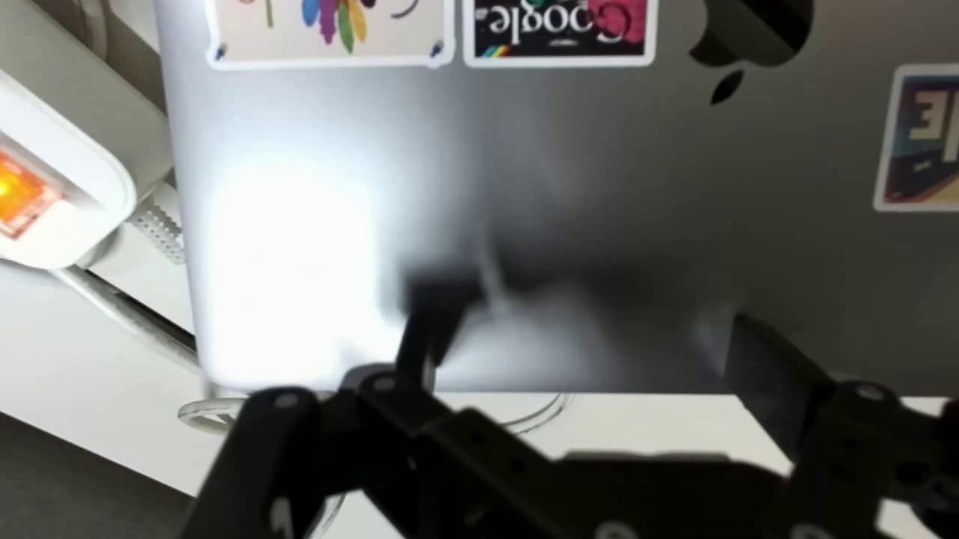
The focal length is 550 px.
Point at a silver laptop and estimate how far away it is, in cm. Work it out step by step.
Pixel: (644, 197)
Opposite edges: (181, 196), (875, 196)
Apparent span = 875 - 181 = 694 px
Physical span ~ 18.4 cm
Depth = focal length * physical span / apparent span = 550 * 18.4 / 694 = 14.6 cm
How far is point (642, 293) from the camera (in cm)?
15.4
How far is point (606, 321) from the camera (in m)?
0.157
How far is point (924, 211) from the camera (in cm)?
14.5
